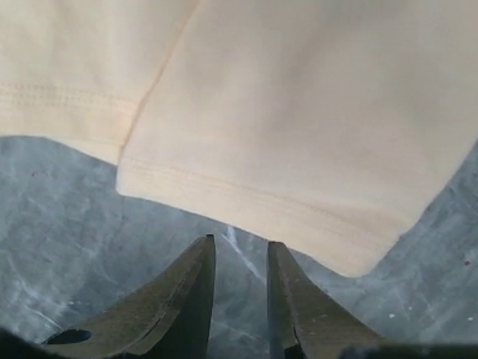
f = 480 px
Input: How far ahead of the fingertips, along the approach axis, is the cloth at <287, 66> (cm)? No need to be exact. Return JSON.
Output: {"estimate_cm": 8}
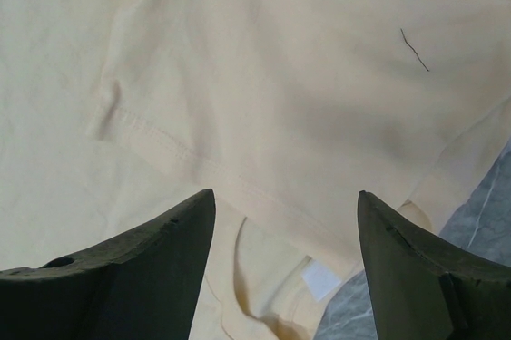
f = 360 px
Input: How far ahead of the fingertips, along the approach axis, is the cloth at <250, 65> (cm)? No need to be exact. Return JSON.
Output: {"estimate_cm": 9}
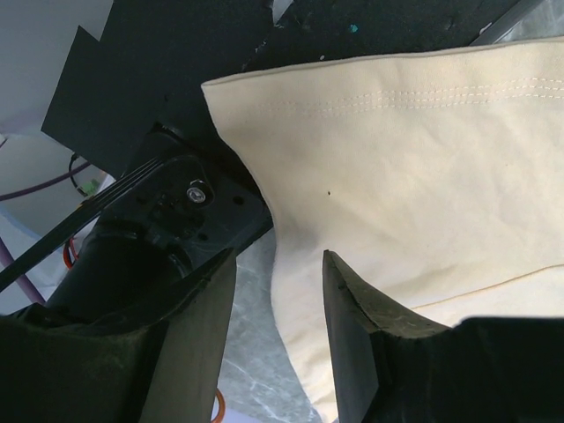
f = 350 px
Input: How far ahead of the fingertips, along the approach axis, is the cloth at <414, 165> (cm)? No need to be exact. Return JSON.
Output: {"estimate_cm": 4}
